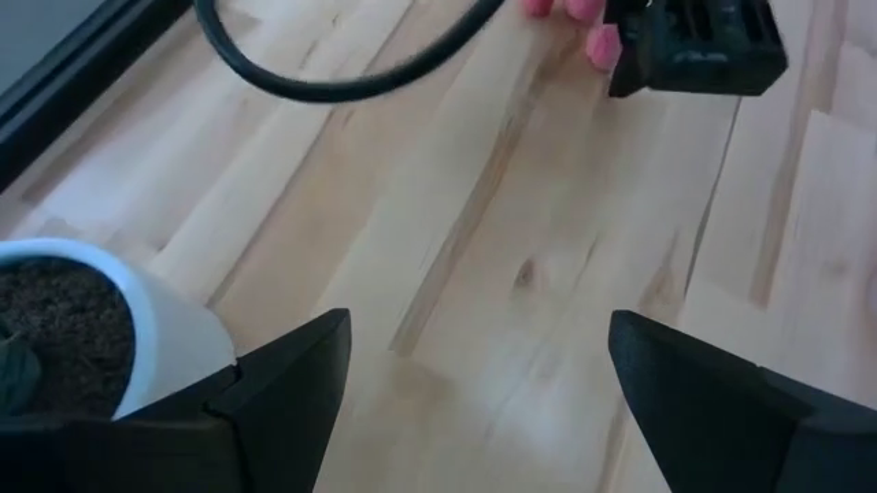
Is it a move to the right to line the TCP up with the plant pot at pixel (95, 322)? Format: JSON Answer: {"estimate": false}
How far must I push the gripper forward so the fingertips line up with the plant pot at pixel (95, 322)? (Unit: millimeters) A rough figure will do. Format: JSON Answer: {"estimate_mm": 49}
